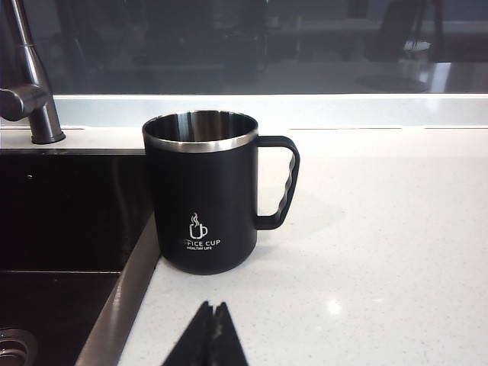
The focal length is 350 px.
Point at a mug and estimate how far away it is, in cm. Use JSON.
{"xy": [203, 198], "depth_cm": 23.4}
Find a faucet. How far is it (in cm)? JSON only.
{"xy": [27, 84], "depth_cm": 50.3}
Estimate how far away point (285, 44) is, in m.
0.568
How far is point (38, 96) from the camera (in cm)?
50.1
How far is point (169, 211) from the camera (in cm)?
24.5
